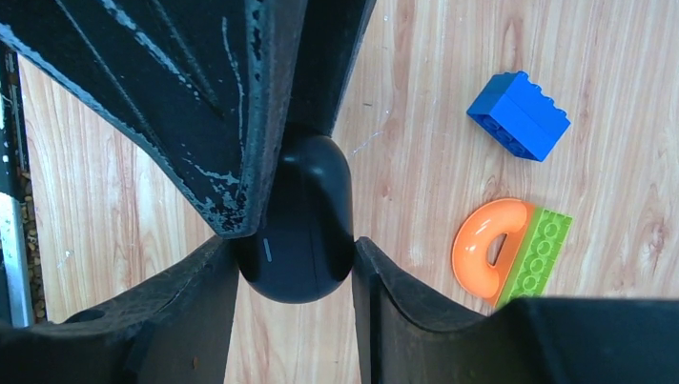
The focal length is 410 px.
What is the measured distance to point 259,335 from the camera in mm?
338

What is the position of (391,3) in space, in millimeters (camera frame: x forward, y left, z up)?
(306, -38, 140)

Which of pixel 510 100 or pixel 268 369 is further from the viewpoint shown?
pixel 268 369

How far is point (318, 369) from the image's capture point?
14.15 inches

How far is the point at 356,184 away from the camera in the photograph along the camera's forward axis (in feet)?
1.085

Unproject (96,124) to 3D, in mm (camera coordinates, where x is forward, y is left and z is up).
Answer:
(270, 168, 47)

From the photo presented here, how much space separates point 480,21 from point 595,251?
249 mm

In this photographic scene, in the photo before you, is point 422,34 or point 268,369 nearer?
point 422,34

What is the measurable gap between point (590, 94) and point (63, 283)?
17.97 inches

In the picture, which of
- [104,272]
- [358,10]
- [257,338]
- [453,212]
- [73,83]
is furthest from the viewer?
[453,212]

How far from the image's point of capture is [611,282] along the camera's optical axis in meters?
0.425

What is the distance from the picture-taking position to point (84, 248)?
0.286 m

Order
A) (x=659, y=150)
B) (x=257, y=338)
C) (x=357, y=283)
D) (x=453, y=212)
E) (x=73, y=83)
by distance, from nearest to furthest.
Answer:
(x=73, y=83) < (x=357, y=283) < (x=257, y=338) < (x=453, y=212) < (x=659, y=150)

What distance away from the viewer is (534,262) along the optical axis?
1.175 feet

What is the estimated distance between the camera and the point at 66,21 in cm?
6.7

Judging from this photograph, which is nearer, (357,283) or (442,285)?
(357,283)

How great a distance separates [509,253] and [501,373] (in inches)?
13.78

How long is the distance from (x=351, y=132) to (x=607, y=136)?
0.792ft

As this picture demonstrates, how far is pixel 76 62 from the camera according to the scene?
0.071 meters

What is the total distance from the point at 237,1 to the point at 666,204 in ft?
1.620

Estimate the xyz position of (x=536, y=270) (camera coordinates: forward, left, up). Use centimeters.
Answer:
(35.7, -16.6, -6.6)

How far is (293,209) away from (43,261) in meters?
0.264

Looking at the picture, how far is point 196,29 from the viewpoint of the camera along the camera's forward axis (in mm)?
62
